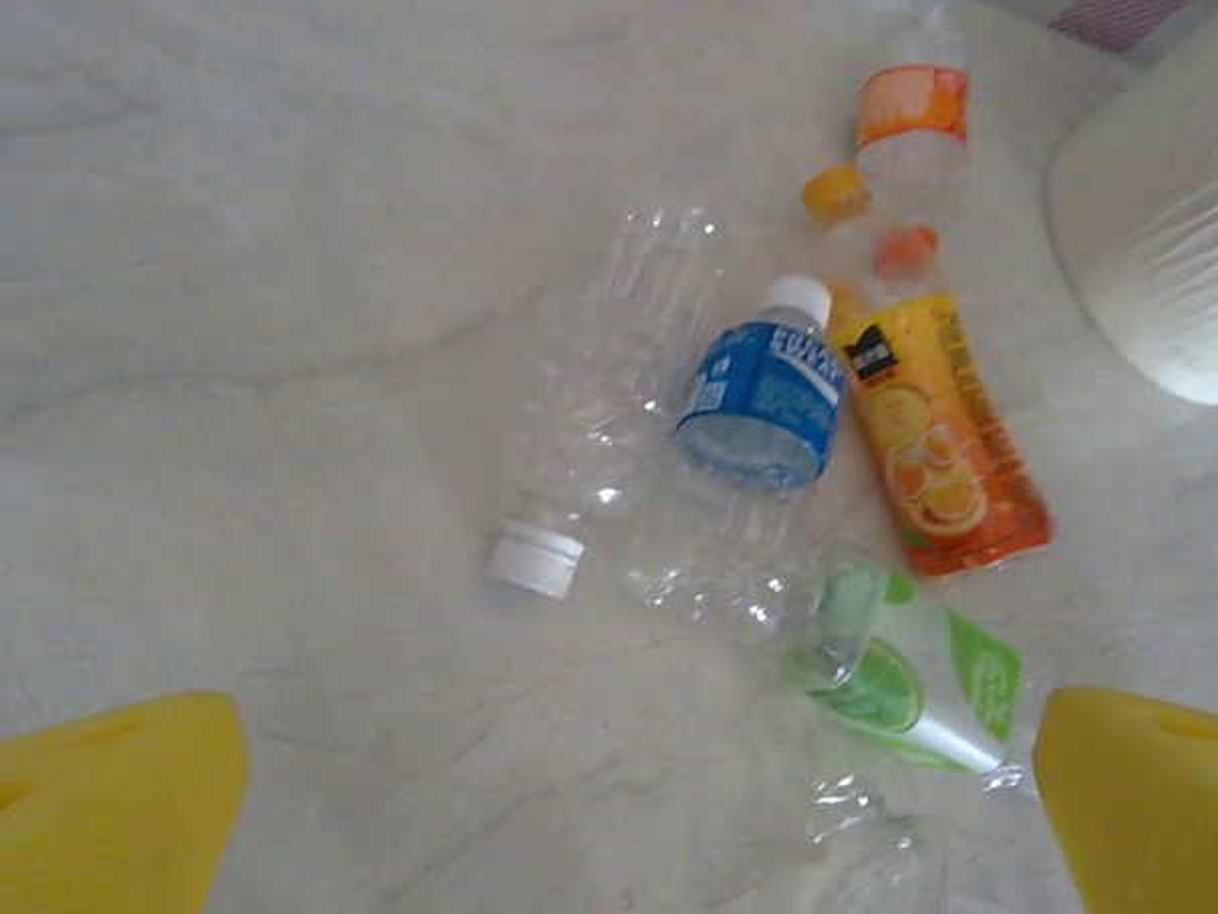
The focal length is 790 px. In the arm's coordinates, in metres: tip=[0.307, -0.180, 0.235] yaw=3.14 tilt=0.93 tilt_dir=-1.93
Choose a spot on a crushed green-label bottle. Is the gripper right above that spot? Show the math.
Crushed green-label bottle: at (898, 673)
Going straight down, the gripper lands at: (377, 754)
Offset right in the picture: about 0.176 m
Offset up in the picture: about 0.026 m
Picture right, in the arm's axes = (cos(yaw), sin(yaw)) = (cos(3.14), sin(3.14)) = (-1.000, 0.002)
Picture up, in the arm's axes = (-sin(yaw), cos(yaw)) = (-0.002, -1.000)
Move = offset right * picture right + offset up * picture up = 0.176 * (-1.000, 0.002) + 0.026 * (-0.002, -1.000) = (-0.176, -0.026) m
Goal = tip + move = (0.307, -0.180) + (-0.176, -0.026) = (0.131, -0.206) m
Length of the move = sqrt((-0.176)^2 + (-0.026)^2) = 0.178 m
Lined up (within 0.02 m)? 0.178 >= 0.02, so no
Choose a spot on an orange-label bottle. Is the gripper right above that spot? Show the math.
Orange-label bottle: at (910, 119)
Going straight down, the gripper lands at: (377, 754)
Offset right in the picture: about 0.230 m
Offset up in the picture: about 0.312 m
Picture right, in the arm's axes = (cos(yaw), sin(yaw)) = (cos(3.14), sin(3.14)) = (-1.000, 0.002)
Picture up, in the arm's axes = (-sin(yaw), cos(yaw)) = (-0.002, -1.000)
Move = offset right * picture right + offset up * picture up = 0.230 * (-1.000, 0.002) + 0.312 * (-0.002, -1.000) = (-0.231, -0.312) m
Goal = tip + move = (0.307, -0.180) + (-0.231, -0.312) = (0.076, -0.492) m
Length of the move = sqrt((-0.231)^2 + (-0.312)^2) = 0.388 m
Lined up (within 0.02 m)? 0.388 >= 0.02, so no
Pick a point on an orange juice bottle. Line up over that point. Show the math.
Orange juice bottle: at (937, 441)
Going straight down, the gripper lands at: (377, 754)
Offset right in the picture: about 0.216 m
Offset up in the picture: about 0.126 m
Picture right, in the arm's axes = (cos(yaw), sin(yaw)) = (cos(3.14), sin(3.14)) = (-1.000, 0.002)
Picture up, in the arm's axes = (-sin(yaw), cos(yaw)) = (-0.002, -1.000)
Move = offset right * picture right + offset up * picture up = 0.216 * (-1.000, 0.002) + 0.126 * (-0.002, -1.000) = (-0.216, -0.126) m
Goal = tip + move = (0.307, -0.180) + (-0.216, -0.126) = (0.091, -0.306) m
Length of the move = sqrt((-0.216)^2 + (-0.126)^2) = 0.250 m
Lined up to begin with (within 0.02 m)? 0.250 >= 0.02, so no
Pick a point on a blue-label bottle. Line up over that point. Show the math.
Blue-label bottle: at (753, 401)
Going straight down, the gripper lands at: (377, 754)
Offset right in the picture: about 0.116 m
Offset up in the picture: about 0.124 m
Picture right, in the arm's axes = (cos(yaw), sin(yaw)) = (cos(3.14), sin(3.14)) = (-1.000, 0.002)
Picture up, in the arm's axes = (-sin(yaw), cos(yaw)) = (-0.002, -1.000)
Move = offset right * picture right + offset up * picture up = 0.116 * (-1.000, 0.002) + 0.124 * (-0.002, -1.000) = (-0.116, -0.124) m
Goal = tip + move = (0.307, -0.180) + (-0.116, -0.124) = (0.191, -0.304) m
Length of the move = sqrt((-0.116)^2 + (-0.124)^2) = 0.170 m
Lined up to begin with (within 0.02 m)? 0.170 >= 0.02, so no
